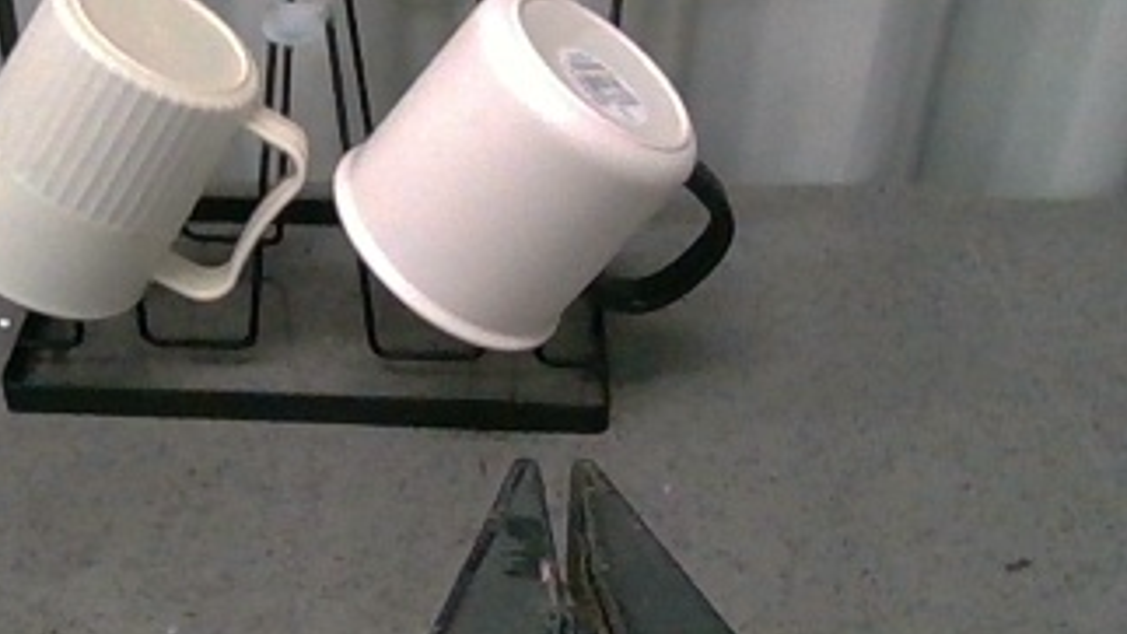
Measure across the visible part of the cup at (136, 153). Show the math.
Physical size ≈ 11.3 cm
Opposite edges: (46, 309), (215, 18)
Apparent size = √((215 - 46)² + (309 - 18)²) = 337 px
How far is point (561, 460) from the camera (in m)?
0.500
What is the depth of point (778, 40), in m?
0.653
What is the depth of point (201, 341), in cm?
53.8
